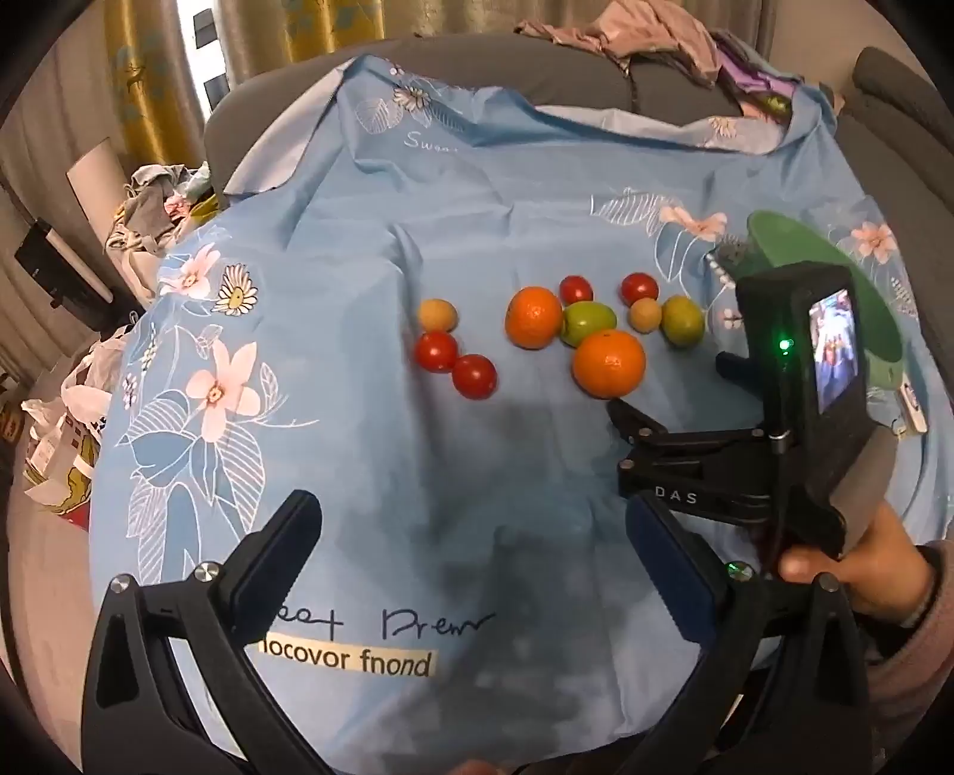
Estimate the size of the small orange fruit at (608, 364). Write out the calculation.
Real size ≈ 3.9 cm
Edge pixels: (608, 329), (608, 398)
Size in the image = 398 - 329 = 69 px
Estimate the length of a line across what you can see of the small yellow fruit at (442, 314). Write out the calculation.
Real size ≈ 2.7 cm
Edge pixels: (417, 316), (457, 314)
Size in the image = sqrt((457 - 417)^2 + (316 - 314)^2) = 40 px
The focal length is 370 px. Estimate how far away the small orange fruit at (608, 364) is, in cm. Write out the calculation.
Depth = focal length * real size / size in the image = 370 * 3.9 / 69 = 20.9 cm
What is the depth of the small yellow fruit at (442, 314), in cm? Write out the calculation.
Depth = focal length * real size / size in the image = 370 * 2.7 / 40 = 25.0 cm
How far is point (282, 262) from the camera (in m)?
0.281
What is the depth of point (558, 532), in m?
0.148
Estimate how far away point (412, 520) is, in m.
0.181
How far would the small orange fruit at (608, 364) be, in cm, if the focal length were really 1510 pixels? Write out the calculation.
Depth = focal length * real size / size in the image = 1510 * 3.9 / 69 = 85.3 cm
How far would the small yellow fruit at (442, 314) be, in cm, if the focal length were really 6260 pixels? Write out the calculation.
Depth = focal length * real size / size in the image = 6260 * 2.7 / 40 = 422.6 cm
